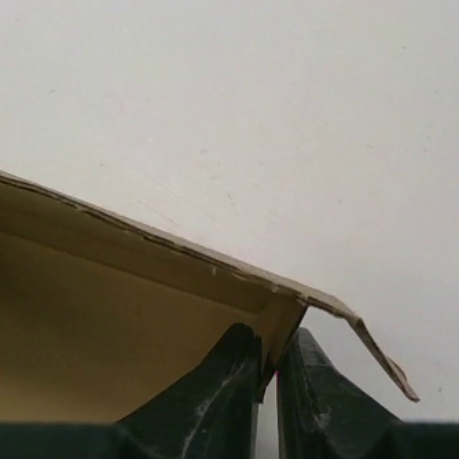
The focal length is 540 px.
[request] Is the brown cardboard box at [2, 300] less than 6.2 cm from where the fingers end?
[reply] No.
